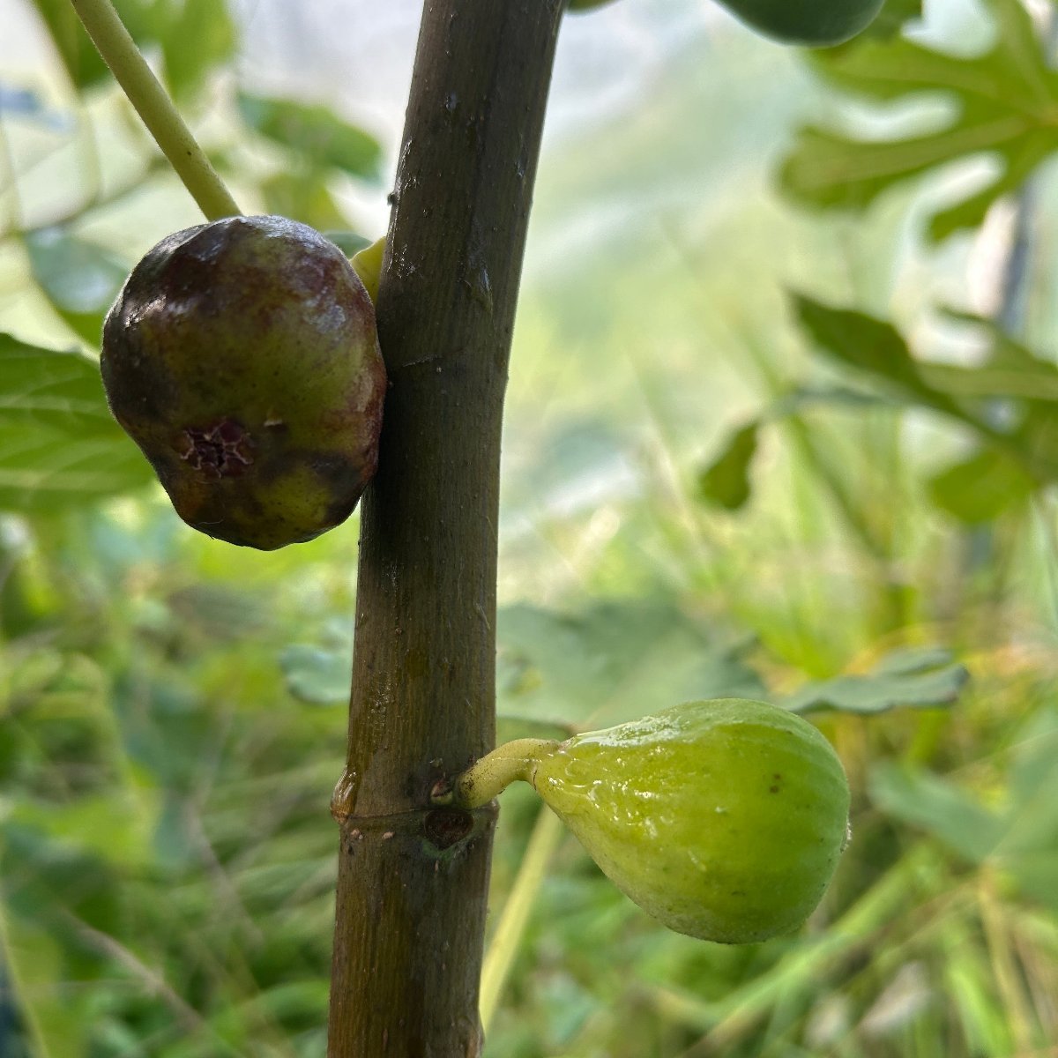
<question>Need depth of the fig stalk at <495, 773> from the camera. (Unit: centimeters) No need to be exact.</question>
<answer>About 22 cm from the camera.</answer>
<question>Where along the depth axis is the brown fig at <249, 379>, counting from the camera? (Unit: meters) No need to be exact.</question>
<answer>Roughly 0.20 m.</answer>
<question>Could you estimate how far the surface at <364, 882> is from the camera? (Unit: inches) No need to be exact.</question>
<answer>Estimated at 9 in.</answer>
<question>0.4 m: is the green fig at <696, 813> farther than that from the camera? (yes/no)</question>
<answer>No</answer>
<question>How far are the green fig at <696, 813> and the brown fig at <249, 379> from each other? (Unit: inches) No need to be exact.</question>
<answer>About 3 in, straight-line.</answer>
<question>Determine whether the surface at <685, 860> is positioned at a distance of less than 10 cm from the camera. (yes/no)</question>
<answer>No</answer>
